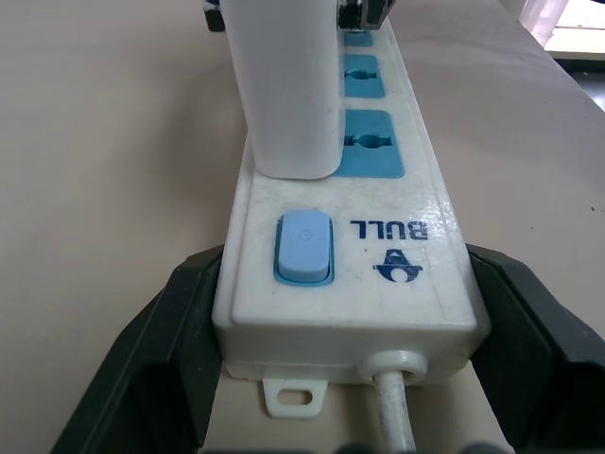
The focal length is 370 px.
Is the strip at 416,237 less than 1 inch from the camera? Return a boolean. False
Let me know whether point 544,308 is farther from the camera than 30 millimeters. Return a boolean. True
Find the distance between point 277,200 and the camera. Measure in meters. Estimated at 0.096 meters.
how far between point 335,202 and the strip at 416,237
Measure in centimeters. Roughly 2.2 centimeters.
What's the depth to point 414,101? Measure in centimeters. Roughly 13.2 centimeters from the viewpoint.
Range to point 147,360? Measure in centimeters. Around 6.1 centimeters.
